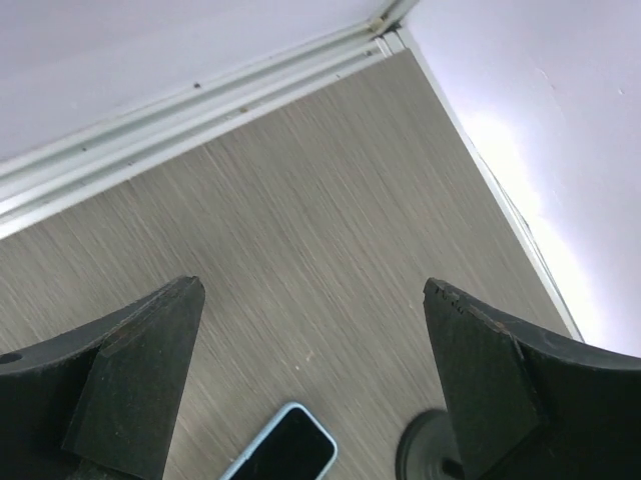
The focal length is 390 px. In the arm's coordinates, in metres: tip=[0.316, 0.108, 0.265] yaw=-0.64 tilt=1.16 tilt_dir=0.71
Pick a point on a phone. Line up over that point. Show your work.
Phone: pixel (292, 449)
Where the gripper would land: (194, 317)
Offset right in the picture ~ 0.098 m
Offset up in the picture ~ -0.124 m
Picture right, in the arm's axes = (cos(yaw), sin(yaw)) = (cos(-0.64), sin(-0.64)) = (0.802, -0.597)
Picture up, in the arm's axes = (-sin(yaw), cos(yaw)) = (0.597, 0.802)
Move = offset right * picture right + offset up * picture up = 0.098 * (0.802, -0.597) + (-0.124) * (0.597, 0.802) = (0.005, -0.158) m
Target = tip + move = (0.316, 0.108) + (0.005, -0.158) = (0.321, -0.050) m
Length of the move = sqrt(0.005**2 + (-0.158)**2) = 0.158 m
Lined up before the move (within 0.02 m)? 0.158 >= 0.02, so no
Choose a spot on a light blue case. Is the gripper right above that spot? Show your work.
Light blue case: pixel (290, 405)
Where the gripper would land: (194, 317)
Offset right in the picture ~ 0.096 m
Offset up in the picture ~ -0.083 m
Picture right, in the arm's axes = (cos(yaw), sin(yaw)) = (cos(-0.64), sin(-0.64)) = (0.802, -0.597)
Picture up, in the arm's axes = (-sin(yaw), cos(yaw)) = (0.597, 0.802)
Move = offset right * picture right + offset up * picture up = 0.096 * (0.802, -0.597) + (-0.083) * (0.597, 0.802) = (0.027, -0.124) m
Target = tip + move = (0.316, 0.108) + (0.027, -0.124) = (0.343, -0.016) m
Length of the move = sqrt(0.027**2 + (-0.124)**2) = 0.127 m
Lined up (within 0.02 m)? 0.127 >= 0.02, so no
